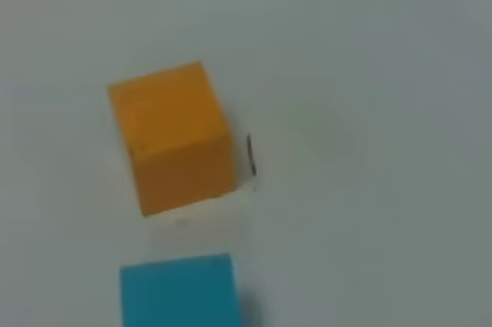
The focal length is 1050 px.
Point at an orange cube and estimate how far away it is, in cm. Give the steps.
Position in the image: (174, 123)
Edges: (158, 74), (194, 202)
Size in pixels = √((194 - 158)² + (202 - 74)²) = 133 px
Real size ≈ 5.3 cm
Depth = focal length · real size / size in pixels = 1050 · 5.3 / 133 = 41.8 cm
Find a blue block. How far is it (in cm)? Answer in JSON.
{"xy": [181, 307], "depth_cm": 35.7}
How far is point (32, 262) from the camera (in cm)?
41.2
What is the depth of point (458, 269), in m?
0.407
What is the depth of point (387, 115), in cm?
45.6
